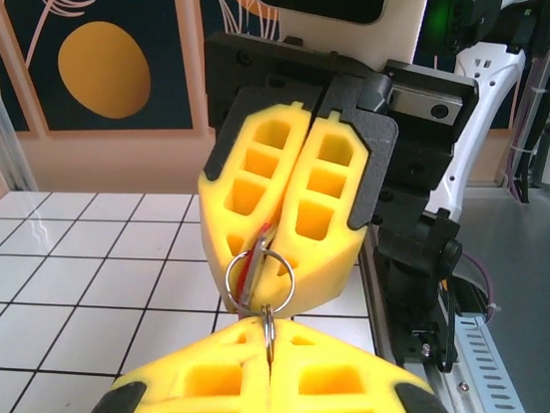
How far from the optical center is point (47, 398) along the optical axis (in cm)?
43.0

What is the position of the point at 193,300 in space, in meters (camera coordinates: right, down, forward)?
(-0.114, 0.131, 0.548)

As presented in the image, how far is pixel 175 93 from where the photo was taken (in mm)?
737

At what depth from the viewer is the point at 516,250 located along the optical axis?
61.6 cm

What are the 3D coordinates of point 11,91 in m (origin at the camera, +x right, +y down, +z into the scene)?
(-0.522, -0.229, 0.751)

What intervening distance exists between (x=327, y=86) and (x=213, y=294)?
0.460 meters

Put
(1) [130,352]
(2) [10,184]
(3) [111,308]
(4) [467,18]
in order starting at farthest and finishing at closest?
1. (2) [10,184]
2. (3) [111,308]
3. (1) [130,352]
4. (4) [467,18]

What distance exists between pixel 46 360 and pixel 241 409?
0.519 metres

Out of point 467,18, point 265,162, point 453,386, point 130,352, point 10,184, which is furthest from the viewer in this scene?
point 10,184

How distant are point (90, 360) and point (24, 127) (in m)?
0.566

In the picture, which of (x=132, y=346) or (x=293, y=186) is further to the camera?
(x=132, y=346)

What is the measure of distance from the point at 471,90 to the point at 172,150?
721 millimetres

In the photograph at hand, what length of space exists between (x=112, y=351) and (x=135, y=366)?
0.040 metres

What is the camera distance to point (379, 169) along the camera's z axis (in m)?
0.119

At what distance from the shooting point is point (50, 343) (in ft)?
1.605

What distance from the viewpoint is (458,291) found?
552 millimetres

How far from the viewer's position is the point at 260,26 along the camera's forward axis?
0.662 meters

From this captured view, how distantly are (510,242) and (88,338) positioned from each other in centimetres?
63.3

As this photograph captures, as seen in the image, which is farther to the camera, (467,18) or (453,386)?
(453,386)

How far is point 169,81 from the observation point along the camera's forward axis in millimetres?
725

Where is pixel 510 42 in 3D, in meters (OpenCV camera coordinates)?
(0.245, -0.171, 0.411)

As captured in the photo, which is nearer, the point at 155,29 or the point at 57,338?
the point at 57,338

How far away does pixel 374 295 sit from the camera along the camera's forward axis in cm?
54.1
